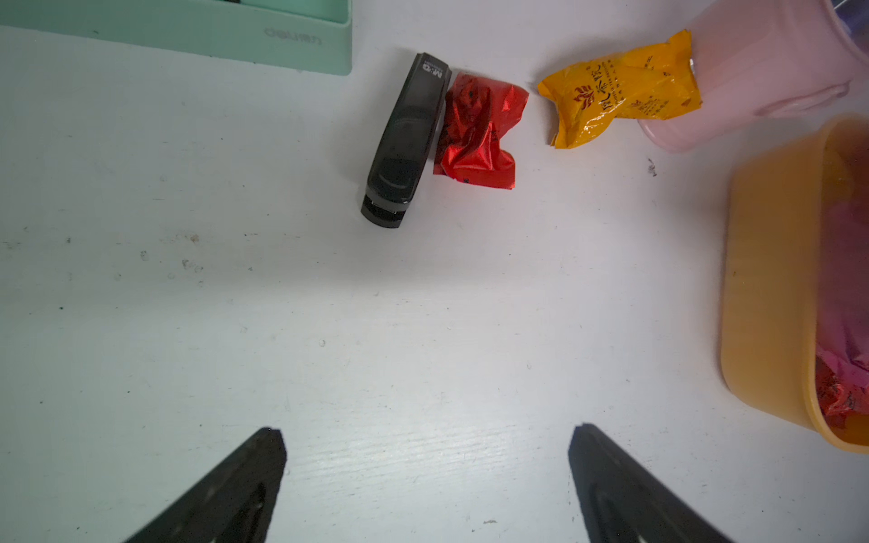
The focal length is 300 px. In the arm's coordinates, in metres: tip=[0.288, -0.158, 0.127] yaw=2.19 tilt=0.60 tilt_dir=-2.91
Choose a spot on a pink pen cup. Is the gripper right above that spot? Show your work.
Pink pen cup: pixel (771, 70)
Going straight down, the gripper lands at: (388, 360)
Gap right in the picture ≈ 0.233 m
Gap up in the picture ≈ 0.175 m
Picture right, in the arm's axes = (cos(yaw), sin(yaw)) = (cos(2.19), sin(2.19)) = (-0.580, 0.814)
Picture up, in the arm's axes = (-sin(yaw), cos(yaw)) = (-0.814, -0.580)
Move = gap right × picture right + gap up × picture up = 0.233 × (-0.580, 0.814) + 0.175 × (-0.814, -0.580) = (-0.278, 0.088) m
Goal = tip + move = (0.288, -0.158) + (-0.278, 0.088) = (0.010, -0.070) m
Distance to move = √((-0.278)² + 0.088²) = 0.292 m
Lined up (within 0.02 m)? 0.292 ≥ 0.02, so no
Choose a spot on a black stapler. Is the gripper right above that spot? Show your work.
Black stapler: pixel (407, 140)
Going straight down, the gripper lands at: (388, 360)
Gap right in the picture ≈ 0.005 m
Gap up in the picture ≈ 0.128 m
Picture right, in the arm's axes = (cos(yaw), sin(yaw)) = (cos(2.19), sin(2.19)) = (-0.580, 0.814)
Picture up, in the arm's axes = (-sin(yaw), cos(yaw)) = (-0.814, -0.580)
Move = gap right × picture right + gap up × picture up = 0.005 × (-0.580, 0.814) + 0.128 × (-0.814, -0.580) = (-0.107, -0.070) m
Goal = tip + move = (0.288, -0.158) + (-0.107, -0.070) = (0.181, -0.228) m
Distance to move = √((-0.107)² + (-0.070)²) = 0.128 m
Lined up (within 0.02 m)? 0.128 ≥ 0.02, so no
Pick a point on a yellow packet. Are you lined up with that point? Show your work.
Yellow packet: pixel (620, 90)
Going straight down, the gripper lands at: (388, 360)
Gap right in the picture ≈ 0.157 m
Gap up in the picture ≈ 0.178 m
Picture right, in the arm's axes = (cos(yaw), sin(yaw)) = (cos(2.19), sin(2.19)) = (-0.580, 0.814)
Picture up, in the arm's axes = (-sin(yaw), cos(yaw)) = (-0.814, -0.580)
Move = gap right × picture right + gap up × picture up = 0.157 × (-0.580, 0.814) + 0.178 × (-0.814, -0.580) = (-0.236, 0.025) m
Goal = tip + move = (0.288, -0.158) + (-0.236, 0.025) = (0.052, -0.133) m
Distance to move = √((-0.236)² + 0.025²) = 0.237 m
Lined up (within 0.02 m)? 0.237 ≥ 0.02, so no
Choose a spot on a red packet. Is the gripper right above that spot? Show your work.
Red packet: pixel (479, 130)
Going straight down, the gripper lands at: (388, 360)
Gap right in the picture ≈ 0.052 m
Gap up in the picture ≈ 0.141 m
Picture right, in the arm's axes = (cos(yaw), sin(yaw)) = (cos(2.19), sin(2.19)) = (-0.580, 0.814)
Picture up, in the arm's axes = (-sin(yaw), cos(yaw)) = (-0.814, -0.580)
Move = gap right × picture right + gap up × picture up = 0.052 × (-0.580, 0.814) + 0.141 × (-0.814, -0.580) = (-0.145, -0.039) m
Goal = tip + move = (0.288, -0.158) + (-0.145, -0.039) = (0.143, -0.197) m
Distance to move = √((-0.145)² + (-0.039)²) = 0.150 m
Lined up (within 0.02 m)? 0.150 ≥ 0.02, so no
